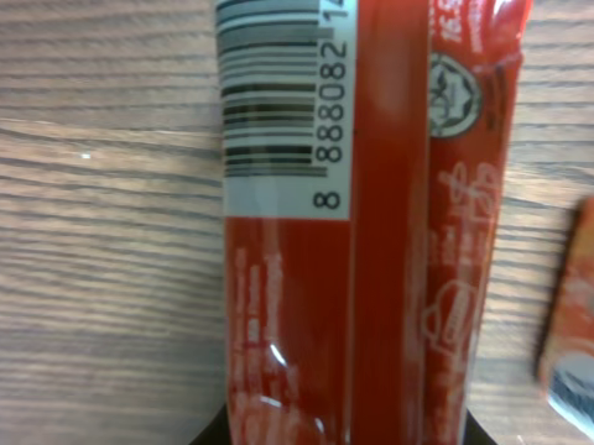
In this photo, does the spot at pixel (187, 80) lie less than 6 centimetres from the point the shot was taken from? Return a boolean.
False
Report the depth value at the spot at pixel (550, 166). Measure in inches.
5 inches
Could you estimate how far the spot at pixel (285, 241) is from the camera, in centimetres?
6 centimetres
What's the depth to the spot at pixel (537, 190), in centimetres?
14 centimetres
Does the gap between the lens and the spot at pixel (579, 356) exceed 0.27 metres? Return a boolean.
False
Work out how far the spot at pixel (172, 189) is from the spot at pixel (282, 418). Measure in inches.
4 inches
